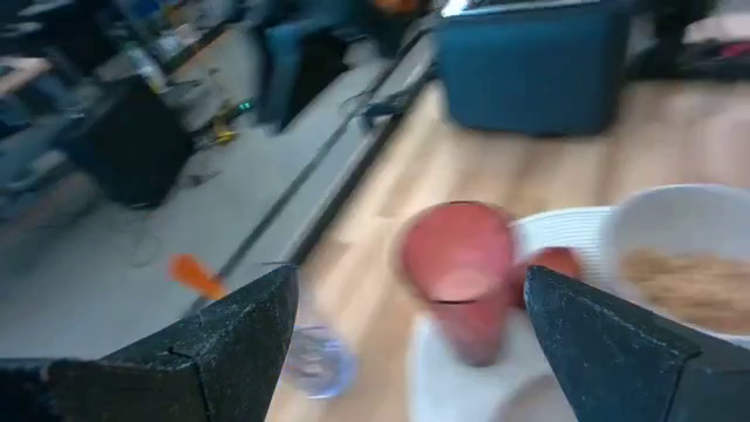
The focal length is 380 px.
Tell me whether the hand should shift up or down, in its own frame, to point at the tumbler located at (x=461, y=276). Down
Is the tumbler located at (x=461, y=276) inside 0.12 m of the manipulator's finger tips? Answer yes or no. No
